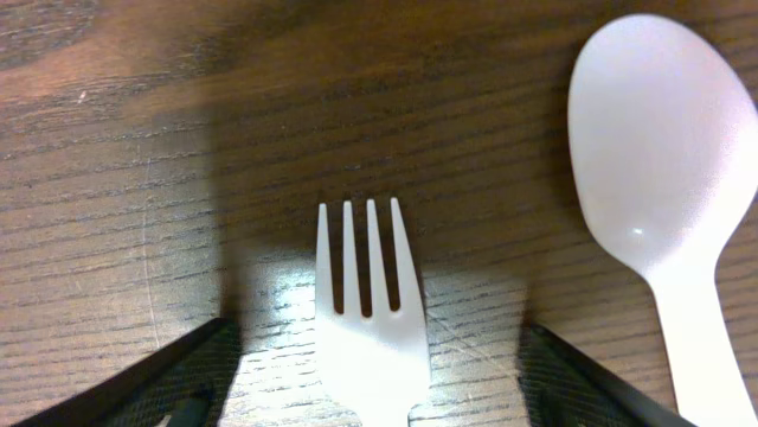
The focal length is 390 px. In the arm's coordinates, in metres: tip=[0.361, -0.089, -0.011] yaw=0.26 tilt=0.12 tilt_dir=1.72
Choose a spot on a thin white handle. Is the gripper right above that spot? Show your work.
Thin white handle: pixel (714, 403)
Going straight down, the gripper lands at: (374, 353)
Gap right in the image ~ 0.089 m
Gap up in the image ~ -0.015 m
Image right, in the arm's axes = (cos(yaw), sin(yaw)) = (cos(0.26), sin(0.26)) = (0.966, 0.257)
Image up, in the arm's axes = (-sin(yaw), cos(yaw)) = (-0.257, 0.966)
Move = gap right * image right + gap up * image up = 0.089 * (0.966, 0.257) + (-0.015) * (-0.257, 0.966) = (0.090, 0.008) m
Goal = tip + move = (0.361, -0.089) + (0.090, 0.008) = (0.451, -0.081) m
Distance to move = sqrt(0.090**2 + 0.008**2) = 0.090 m
Lined up (within 0.02 m)? 0.090 >= 0.02, so no
